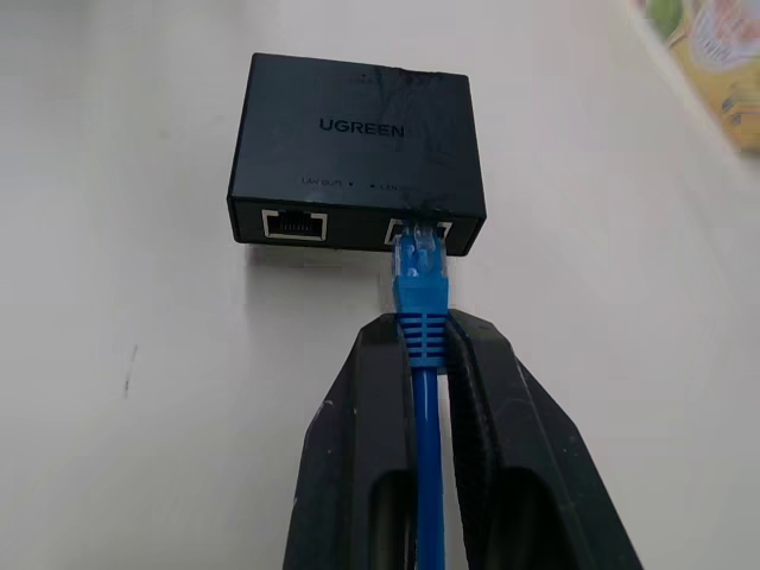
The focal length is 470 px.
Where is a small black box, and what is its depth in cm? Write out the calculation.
Location: (353, 151)
Endpoints: (235, 147), (479, 162)
Span in the image = sqrt((479 - 235)^2 + (162 - 147)^2) = 244 px
True span ≈ 5.4 cm
Distance from the camera = focal length * true span / span in the image = 470 * 5.4 / 244 = 10.4 cm
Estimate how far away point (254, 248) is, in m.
0.13
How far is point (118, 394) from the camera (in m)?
0.10
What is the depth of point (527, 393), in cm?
6.8
